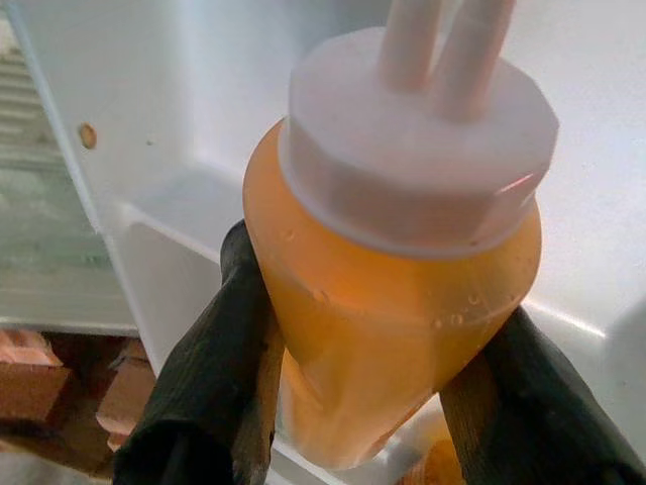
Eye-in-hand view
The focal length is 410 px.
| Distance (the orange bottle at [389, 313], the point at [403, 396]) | 1in |
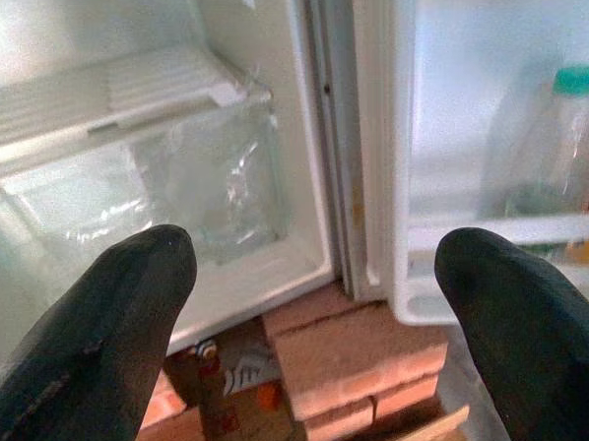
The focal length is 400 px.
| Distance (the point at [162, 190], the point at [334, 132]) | 9in |
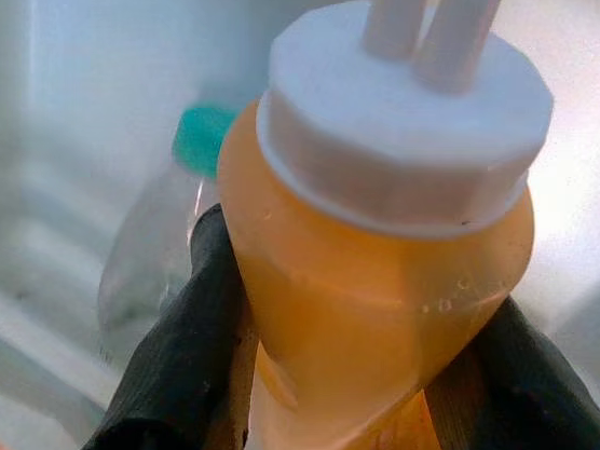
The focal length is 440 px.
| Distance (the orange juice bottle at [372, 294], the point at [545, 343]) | 1in |
